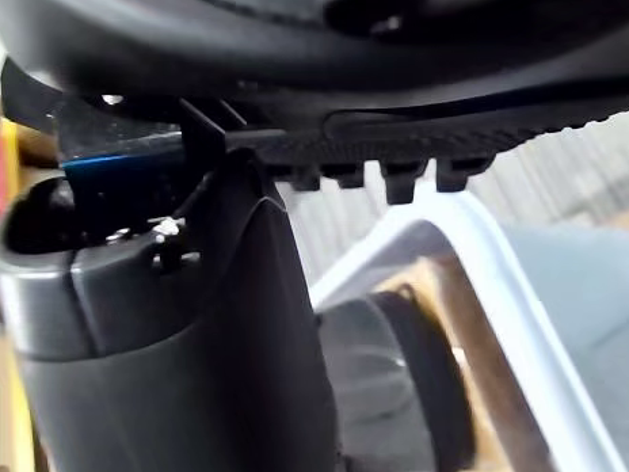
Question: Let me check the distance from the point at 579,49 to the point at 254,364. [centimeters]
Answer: My estimate is 6.3cm.

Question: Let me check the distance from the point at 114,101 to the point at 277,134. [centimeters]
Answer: My estimate is 2.5cm.

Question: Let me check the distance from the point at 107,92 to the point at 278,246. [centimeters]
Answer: My estimate is 3.5cm.

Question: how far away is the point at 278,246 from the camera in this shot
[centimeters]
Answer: The point at 278,246 sits about 7.2cm away.

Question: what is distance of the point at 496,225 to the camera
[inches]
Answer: The depth is 8.9in.

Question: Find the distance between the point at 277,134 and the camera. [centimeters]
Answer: The depth is 7.1cm.

